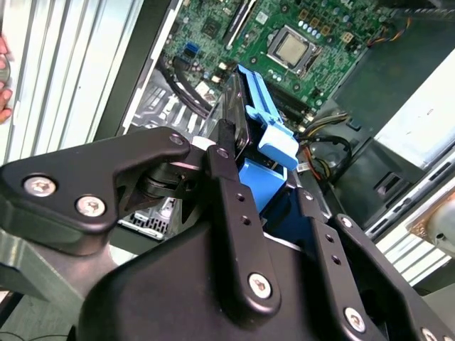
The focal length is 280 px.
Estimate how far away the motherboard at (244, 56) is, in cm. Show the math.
True span ≈ 27.6 cm
Endpoints: (163, 56), (361, 56)
Span in the image = 361 - 163 = 198 px
Depth = focal length · true span / span in the image = 280 · 27.6 / 198 = 39.0 cm
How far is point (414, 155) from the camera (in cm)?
30.9
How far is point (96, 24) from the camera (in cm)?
39.0
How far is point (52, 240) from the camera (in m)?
0.063
